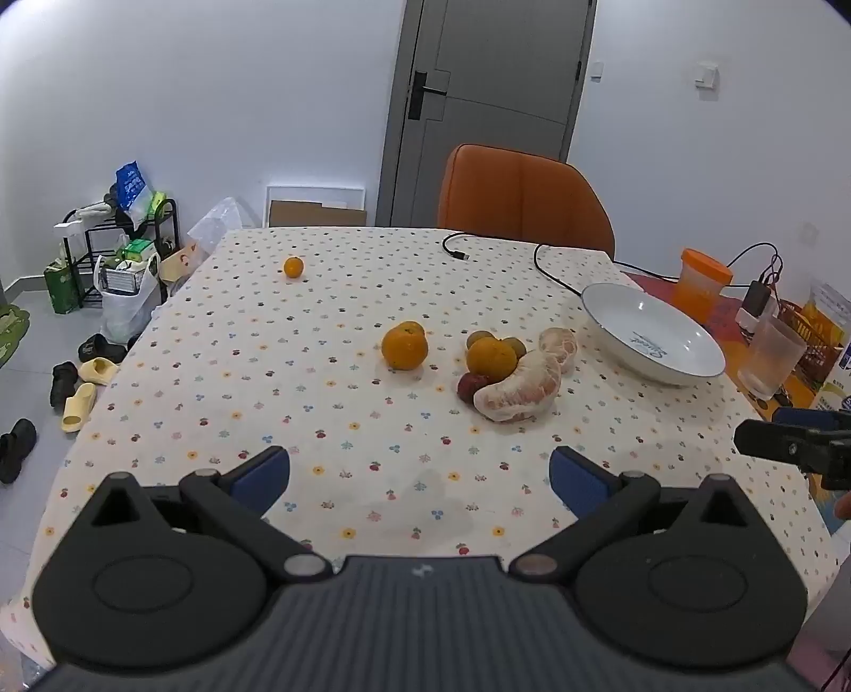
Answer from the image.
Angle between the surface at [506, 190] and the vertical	22 deg
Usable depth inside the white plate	3.3cm
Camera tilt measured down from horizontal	34 deg
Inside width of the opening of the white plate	19.1cm
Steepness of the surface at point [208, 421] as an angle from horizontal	0 deg
